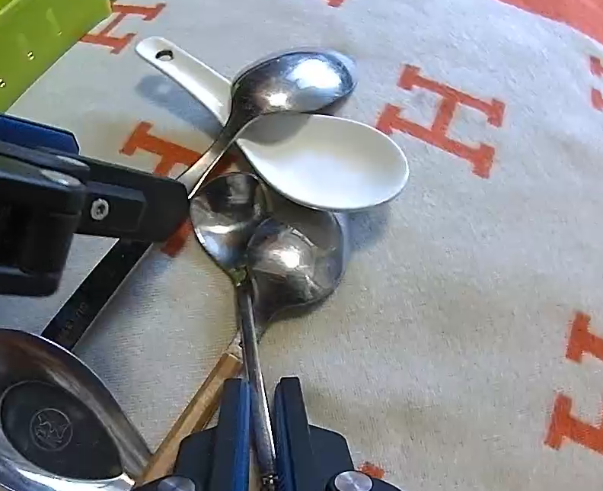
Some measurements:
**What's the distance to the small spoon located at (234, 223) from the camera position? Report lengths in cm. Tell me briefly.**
Somewhere near 14.8 cm.

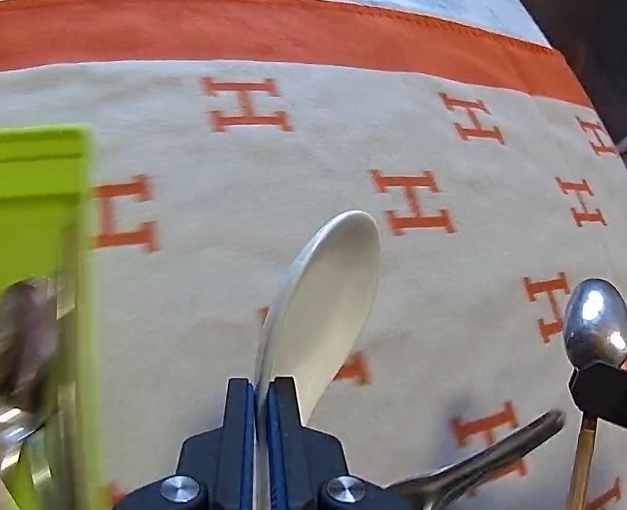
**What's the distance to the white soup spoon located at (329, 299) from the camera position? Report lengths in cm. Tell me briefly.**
Somewhere near 13.8 cm.

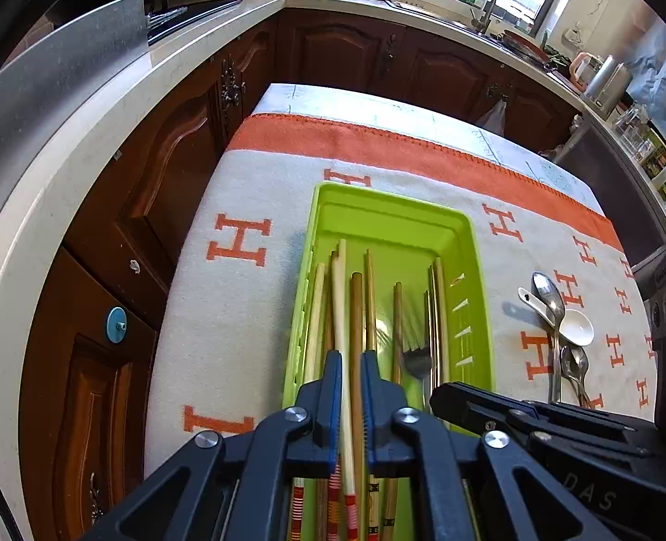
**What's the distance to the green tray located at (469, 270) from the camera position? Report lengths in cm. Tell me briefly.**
Somewhere near 18.5 cm.

